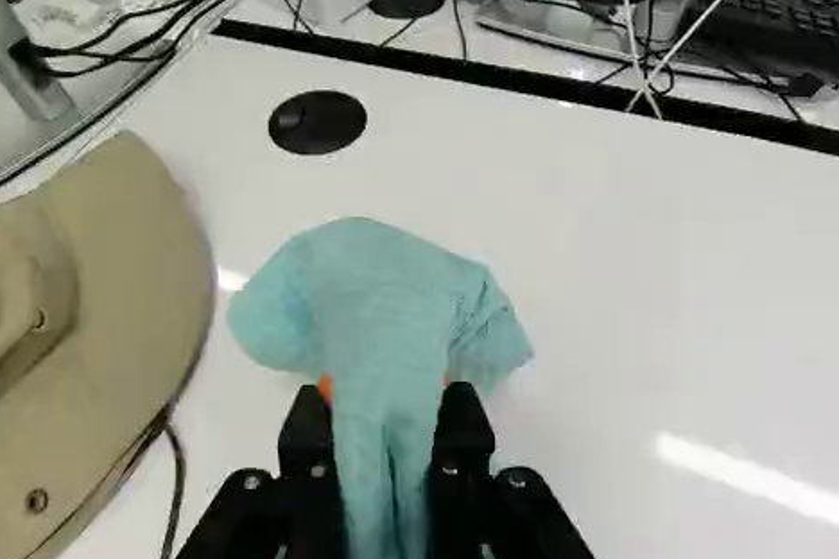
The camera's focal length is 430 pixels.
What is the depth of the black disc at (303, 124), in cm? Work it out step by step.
Real size ≈ 8.6 cm
Edges: (269, 128), (367, 117)
Size in pixels = √((367 − 269)² + (128 − 117)²) = 99 px
Depth = focal length × real size ÷ size in pixels = 430 × 8.6 ÷ 99 = 37.4 cm
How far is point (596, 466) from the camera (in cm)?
22.2
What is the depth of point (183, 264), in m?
0.28
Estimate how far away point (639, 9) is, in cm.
37.9
